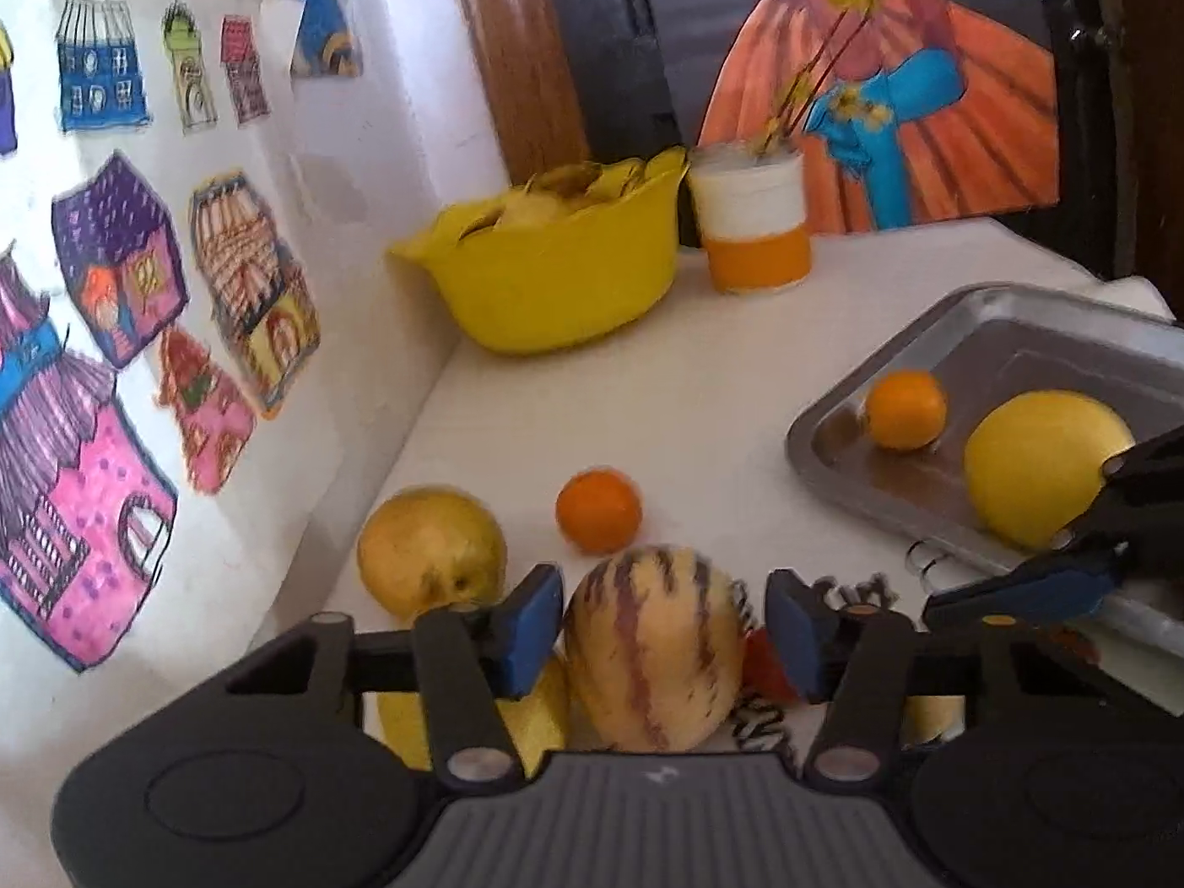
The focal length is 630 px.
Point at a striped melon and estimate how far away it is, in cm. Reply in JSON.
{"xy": [651, 625], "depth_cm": 13.8}
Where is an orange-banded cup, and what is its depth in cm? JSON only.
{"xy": [749, 202], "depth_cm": 39.8}
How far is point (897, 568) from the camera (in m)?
0.201
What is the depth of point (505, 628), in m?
0.109
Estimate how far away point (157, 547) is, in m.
0.145
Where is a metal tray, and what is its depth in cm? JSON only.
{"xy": [993, 343], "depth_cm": 30.3}
